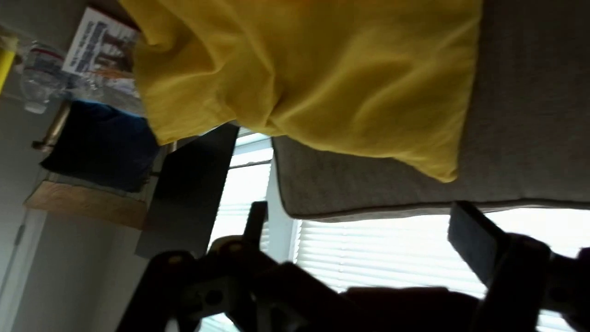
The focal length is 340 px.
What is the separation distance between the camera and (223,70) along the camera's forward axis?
33.6 centimetres

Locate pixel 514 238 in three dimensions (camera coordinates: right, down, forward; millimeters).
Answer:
(79, 25, 123)

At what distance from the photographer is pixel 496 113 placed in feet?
1.022

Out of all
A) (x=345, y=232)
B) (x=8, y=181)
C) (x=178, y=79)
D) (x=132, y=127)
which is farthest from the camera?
(x=8, y=181)

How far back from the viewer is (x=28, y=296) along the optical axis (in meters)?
2.050

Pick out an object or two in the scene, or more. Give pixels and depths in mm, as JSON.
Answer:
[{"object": "yellow pillow", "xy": [322, 78], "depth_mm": 302}, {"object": "bottle", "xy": [41, 76], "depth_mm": 579}]

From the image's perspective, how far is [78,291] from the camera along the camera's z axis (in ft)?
7.375

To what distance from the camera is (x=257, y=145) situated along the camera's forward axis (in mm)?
1359

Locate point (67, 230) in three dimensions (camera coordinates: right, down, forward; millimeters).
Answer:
(-1485, 401, 2175)

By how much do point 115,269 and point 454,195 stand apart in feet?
8.390

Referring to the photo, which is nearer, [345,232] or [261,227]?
[261,227]

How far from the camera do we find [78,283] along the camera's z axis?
2245mm

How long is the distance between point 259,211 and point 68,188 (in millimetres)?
1667

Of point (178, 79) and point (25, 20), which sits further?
point (25, 20)

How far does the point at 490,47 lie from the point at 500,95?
1.69 inches

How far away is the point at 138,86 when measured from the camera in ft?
1.268

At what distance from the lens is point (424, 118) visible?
1.012 ft

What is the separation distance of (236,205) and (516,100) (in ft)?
3.899
